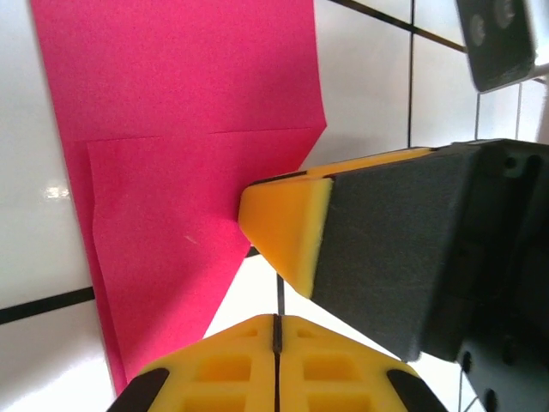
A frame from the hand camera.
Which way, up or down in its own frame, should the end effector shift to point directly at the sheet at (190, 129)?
up
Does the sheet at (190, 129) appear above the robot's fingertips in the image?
yes
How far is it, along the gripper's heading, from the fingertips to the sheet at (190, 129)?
around 38 millimetres
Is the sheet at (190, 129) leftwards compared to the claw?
yes
